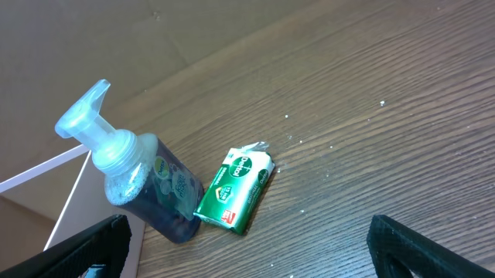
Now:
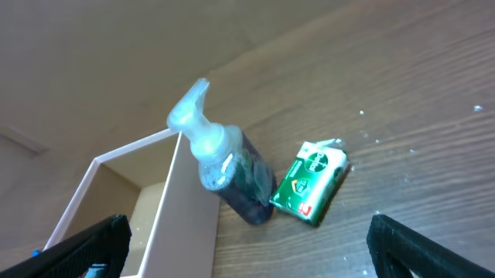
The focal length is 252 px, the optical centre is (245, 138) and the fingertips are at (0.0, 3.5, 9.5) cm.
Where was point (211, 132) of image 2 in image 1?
[115, 138]
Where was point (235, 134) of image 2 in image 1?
[148, 141]
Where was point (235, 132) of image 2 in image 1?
[148, 139]
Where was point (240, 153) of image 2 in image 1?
[153, 161]
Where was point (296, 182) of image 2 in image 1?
[220, 190]
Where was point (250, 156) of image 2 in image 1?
[167, 164]
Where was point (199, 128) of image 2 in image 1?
[98, 134]
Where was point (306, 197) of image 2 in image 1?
[230, 204]
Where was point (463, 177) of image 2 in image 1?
[375, 165]
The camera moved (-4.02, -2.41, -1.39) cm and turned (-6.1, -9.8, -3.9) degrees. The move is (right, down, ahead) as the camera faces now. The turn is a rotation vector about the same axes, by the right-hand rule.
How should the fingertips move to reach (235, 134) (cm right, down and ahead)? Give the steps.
Same point in image 1: (148, 141)
Lens distortion: small
Corrected for the turn = (148, 141) rotated by (6.1, 9.8, 3.9) degrees = (195, 110)
Shift in x = 195 - 235 = -40 px
Pixels from centre = 195 - 245 = -50 px
Depth = (focal length × move right - pixels from centre × move ahead) / shift = (252 × (-4.02) - (-50) × (-1.39)) / (-40) = (-1013.04 - 69.5) / (-40) = -1082.54 / (-40) = 27.1 cm
Right of the camera = (x - centre x) × depth / focal length = (235 - 245) × 27.1 / 252 = -1.1 cm
Down from the camera = (y - centre y) × depth / focal length = (134 - 138) × 27.1 / 252 = -0.4 cm
Offset = (right, down, depth) - fingertips = (-1.1, -0.4, 27.1) - (0.0, 3.5, 9.5) = (-1.1, -3.9, 17.6) cm
If I closed now, would that point be between the fingertips? no
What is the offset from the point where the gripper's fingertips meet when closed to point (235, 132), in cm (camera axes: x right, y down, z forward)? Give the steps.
Same point in image 1: (148, 139)
Lens distortion: small
Corrected for the turn = (148, 139) rotated by (6.1, 9.8, 3.9) degrees = (195, 108)
Shift in x = 195 - 235 = -40 px
Pixels from centre = 195 - 245 = -50 px
Depth = (focal length × move right - pixels from centre × move ahead) / shift = (252 × (-4.02) - (-50) × (-1.39)) / (-40) = (-1013.04 - 69.5) / (-40) = -1082.54 / (-40) = 27.1 cm
Right of the camera = (x - centre x) × depth / focal length = (235 - 245) × 27.1 / 252 = -1.1 cm
Down from the camera = (y - centre y) × depth / focal length = (132 - 138) × 27.1 / 252 = -0.6 cm
Offset = (right, down, depth) - fingertips = (-1.1, -0.6, 27.1) - (0.0, 3.5, 9.5) = (-1.1, -4.1, 17.6) cm
If I closed now, would that point be between the fingertips? no
